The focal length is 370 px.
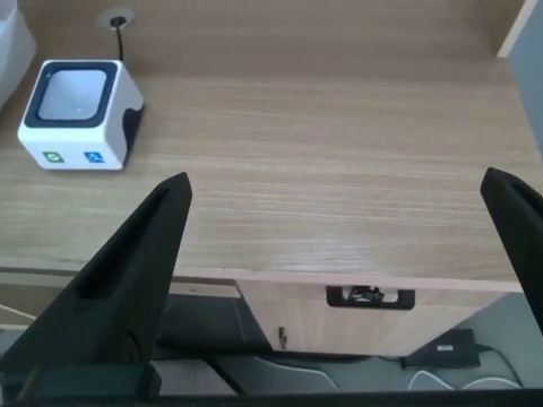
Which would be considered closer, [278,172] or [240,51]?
[278,172]

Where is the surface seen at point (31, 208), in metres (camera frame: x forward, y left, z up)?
(0.414, 0.251, -0.005)

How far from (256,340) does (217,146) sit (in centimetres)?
69.5

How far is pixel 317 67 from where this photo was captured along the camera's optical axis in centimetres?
49.7

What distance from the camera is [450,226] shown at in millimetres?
376

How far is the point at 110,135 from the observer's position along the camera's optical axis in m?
0.410

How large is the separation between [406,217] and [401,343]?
1.468ft

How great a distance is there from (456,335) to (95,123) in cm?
98.4

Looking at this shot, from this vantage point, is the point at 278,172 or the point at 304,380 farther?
the point at 304,380

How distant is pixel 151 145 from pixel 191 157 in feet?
0.175

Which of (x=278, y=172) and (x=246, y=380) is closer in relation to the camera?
(x=278, y=172)

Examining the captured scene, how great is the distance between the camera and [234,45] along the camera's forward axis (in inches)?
20.76

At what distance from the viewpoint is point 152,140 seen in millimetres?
451

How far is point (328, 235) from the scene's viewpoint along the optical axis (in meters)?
0.379

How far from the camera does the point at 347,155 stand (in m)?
0.426

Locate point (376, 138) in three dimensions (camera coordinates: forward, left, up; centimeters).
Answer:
(43.5, -12.6, 7.8)

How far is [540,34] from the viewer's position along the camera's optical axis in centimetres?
152.6
